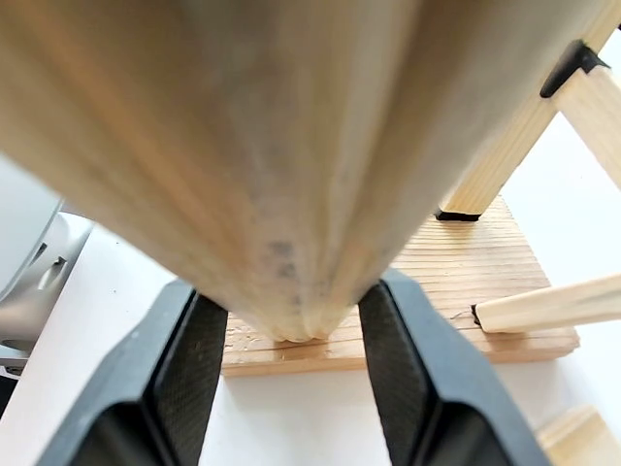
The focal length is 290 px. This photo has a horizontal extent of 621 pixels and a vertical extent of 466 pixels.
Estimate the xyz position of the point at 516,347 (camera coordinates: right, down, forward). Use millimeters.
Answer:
(125, 56, 172)

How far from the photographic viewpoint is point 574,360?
18.8 centimetres

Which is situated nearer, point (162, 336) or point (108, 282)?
point (162, 336)

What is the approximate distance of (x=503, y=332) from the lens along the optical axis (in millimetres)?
172

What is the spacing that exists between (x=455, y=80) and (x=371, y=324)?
0.060 meters

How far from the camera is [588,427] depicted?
0.511 feet

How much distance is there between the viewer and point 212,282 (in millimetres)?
65

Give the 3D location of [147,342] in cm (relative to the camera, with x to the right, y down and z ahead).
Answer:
(-3.2, 1.9, 6.1)

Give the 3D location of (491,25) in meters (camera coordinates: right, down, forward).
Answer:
(0.020, -0.024, 0.031)

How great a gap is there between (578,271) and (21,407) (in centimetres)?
38.6

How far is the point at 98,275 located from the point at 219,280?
19.8 centimetres

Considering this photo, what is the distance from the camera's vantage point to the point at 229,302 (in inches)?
3.04

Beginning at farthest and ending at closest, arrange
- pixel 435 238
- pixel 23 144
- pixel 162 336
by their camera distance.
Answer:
pixel 435 238 → pixel 162 336 → pixel 23 144

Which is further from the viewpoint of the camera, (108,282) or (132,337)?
(108,282)

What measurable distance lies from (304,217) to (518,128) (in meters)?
0.183

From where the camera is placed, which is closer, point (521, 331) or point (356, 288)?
point (356, 288)

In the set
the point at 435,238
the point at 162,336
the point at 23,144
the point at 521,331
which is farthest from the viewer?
the point at 435,238

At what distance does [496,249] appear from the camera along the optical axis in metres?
0.208

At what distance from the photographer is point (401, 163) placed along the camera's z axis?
4.3 cm

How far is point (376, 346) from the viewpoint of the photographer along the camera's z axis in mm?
76

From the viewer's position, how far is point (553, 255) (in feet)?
0.762

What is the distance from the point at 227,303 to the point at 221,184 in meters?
0.043
